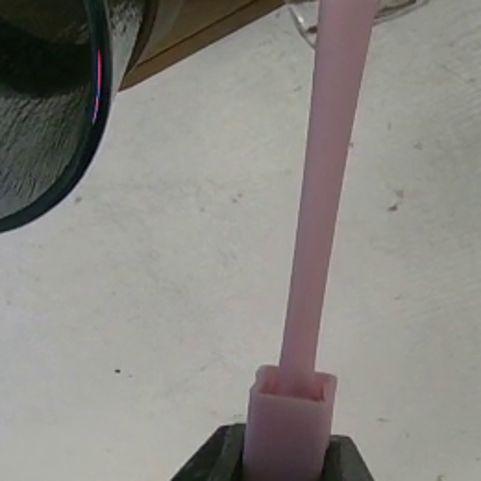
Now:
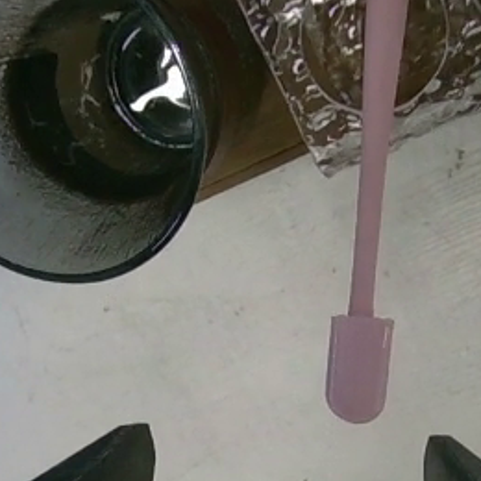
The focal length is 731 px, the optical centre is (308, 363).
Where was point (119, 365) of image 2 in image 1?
[102, 262]
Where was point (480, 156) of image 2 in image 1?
out of view
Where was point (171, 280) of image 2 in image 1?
[150, 161]
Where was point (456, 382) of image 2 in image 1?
out of view
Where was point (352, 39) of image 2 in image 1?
out of view
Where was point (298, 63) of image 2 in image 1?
out of view
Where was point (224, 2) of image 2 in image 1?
out of view
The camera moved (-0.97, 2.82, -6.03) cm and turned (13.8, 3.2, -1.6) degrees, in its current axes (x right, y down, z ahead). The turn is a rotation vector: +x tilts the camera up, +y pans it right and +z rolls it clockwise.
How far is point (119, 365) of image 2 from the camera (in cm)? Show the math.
Match in image 1: (102, 262)
Lens distortion: small
Corrected for the turn = (102, 262) rotated by (-13.8, -3.2, 1.6) degrees = (59, 432)
Parallax in y = 432 - 365 = 67 px
Pixels from centre = 432 - 363 = 69 px
Depth = (focal length * move down - pixels from centre * move ahead) / parallax = (731 * 2.82 - 69 * (-6.03)) / 67 = (2061.42 - (-416.07)) / 67 = 2477.49 / 67 = 37.0 cm
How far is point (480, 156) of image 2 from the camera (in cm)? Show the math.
Match in image 1: out of view, so can't triangulate
Depth by eye ~ 29.5 cm
